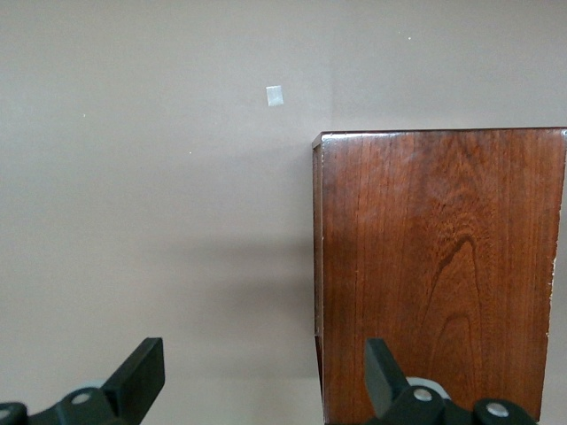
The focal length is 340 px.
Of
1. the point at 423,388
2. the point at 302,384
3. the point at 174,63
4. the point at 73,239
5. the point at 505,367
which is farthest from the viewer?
the point at 302,384

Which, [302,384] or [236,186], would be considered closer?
[236,186]

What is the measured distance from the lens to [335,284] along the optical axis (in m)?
0.380

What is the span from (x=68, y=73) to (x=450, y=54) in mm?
608

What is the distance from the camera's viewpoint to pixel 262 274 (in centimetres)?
59.5

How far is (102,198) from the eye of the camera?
1.894 feet

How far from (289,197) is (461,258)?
28.4cm

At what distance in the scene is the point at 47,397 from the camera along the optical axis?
0.639m

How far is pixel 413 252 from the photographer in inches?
14.66

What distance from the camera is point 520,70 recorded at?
536 mm

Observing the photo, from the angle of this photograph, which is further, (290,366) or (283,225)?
(290,366)

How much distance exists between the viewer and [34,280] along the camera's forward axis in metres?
0.602

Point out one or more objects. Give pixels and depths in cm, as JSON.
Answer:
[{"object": "reddish-brown wooden box", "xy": [443, 266], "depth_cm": 37.4}]

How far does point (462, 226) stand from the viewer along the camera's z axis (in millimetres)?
367

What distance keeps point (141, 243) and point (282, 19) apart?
0.432m

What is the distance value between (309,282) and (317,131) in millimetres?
256

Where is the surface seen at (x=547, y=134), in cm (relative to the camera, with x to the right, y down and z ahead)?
(26.9, -8.5, 35.1)

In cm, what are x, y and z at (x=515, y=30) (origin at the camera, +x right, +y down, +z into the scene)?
(35.4, -28.8, 52.7)
